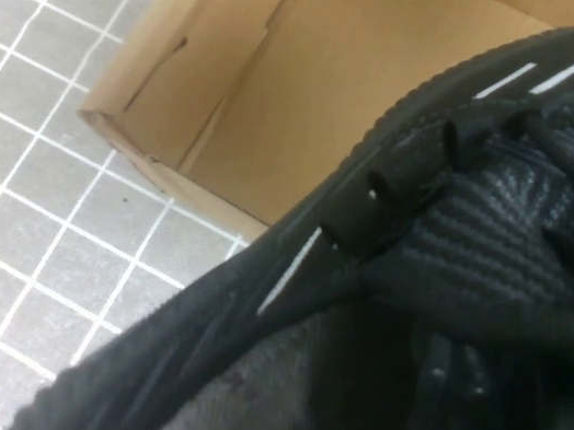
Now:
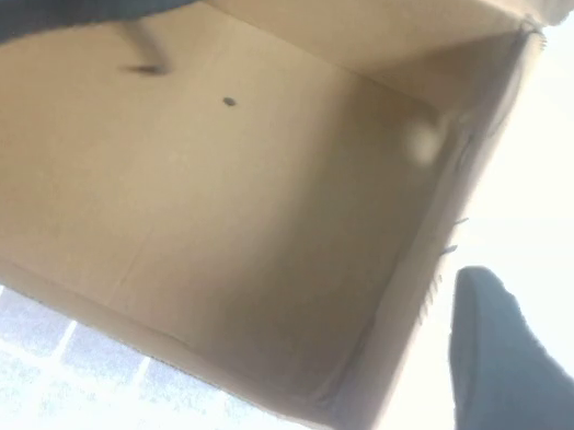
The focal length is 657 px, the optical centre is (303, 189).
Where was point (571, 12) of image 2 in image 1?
out of view
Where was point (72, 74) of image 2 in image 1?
[365, 78]
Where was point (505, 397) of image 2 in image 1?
on the gripper
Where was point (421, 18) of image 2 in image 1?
out of view
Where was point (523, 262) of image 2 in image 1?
out of view
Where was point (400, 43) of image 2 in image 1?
out of view
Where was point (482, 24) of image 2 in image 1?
out of view
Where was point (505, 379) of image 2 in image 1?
on the gripper
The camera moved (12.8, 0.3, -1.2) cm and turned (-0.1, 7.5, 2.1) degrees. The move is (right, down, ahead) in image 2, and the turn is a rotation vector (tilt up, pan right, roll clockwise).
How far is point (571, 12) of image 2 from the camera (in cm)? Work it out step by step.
Same point in image 1: out of view, so can't triangulate
Depth by eye ≈ 29.9 cm
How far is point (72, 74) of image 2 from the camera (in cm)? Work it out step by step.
Same point in image 1: (365, 78)
Lens distortion: small
With the camera's turn undone = (365, 78) rotated by (0.1, -7.5, -2.1) degrees = (275, 77)
Disparity in x = 275 − 72 = 203 px
Pixels from centre = 275 − 303 = -28 px
Depth = (focal length × move right − pixels from centre × move ahead) ÷ disparity = (657 × 12.8 − (-28) × (-1.2)) ÷ 203 = (8409.6 − 33.6) ÷ 203 = 8376 ÷ 203 = 41.3 cm
